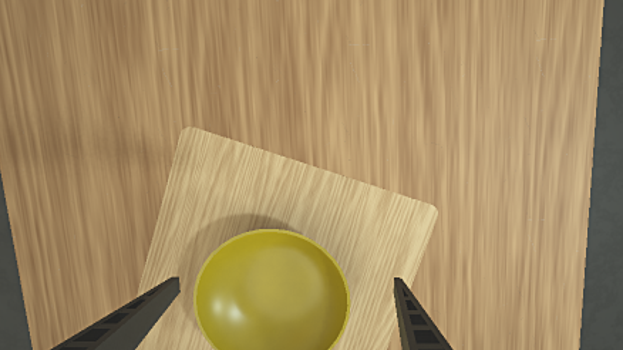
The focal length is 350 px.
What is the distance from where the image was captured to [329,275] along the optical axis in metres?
0.37

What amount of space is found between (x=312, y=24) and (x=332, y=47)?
0.03m

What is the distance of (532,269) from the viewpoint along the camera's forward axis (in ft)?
1.17

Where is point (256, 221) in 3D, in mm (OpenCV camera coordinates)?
(-53, 46, 381)

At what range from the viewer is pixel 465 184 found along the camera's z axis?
34.6 cm

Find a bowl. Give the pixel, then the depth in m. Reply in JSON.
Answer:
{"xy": [272, 300], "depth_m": 0.394}

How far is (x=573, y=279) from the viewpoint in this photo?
1.164ft

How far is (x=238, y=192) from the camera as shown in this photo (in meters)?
0.38

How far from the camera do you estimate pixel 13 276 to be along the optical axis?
1.46m

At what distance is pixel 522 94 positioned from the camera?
0.32m

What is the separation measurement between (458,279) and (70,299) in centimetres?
41.9

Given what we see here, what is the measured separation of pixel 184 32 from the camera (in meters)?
0.35

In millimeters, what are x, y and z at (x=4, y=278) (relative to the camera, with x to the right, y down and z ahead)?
(-1093, 363, 1464)
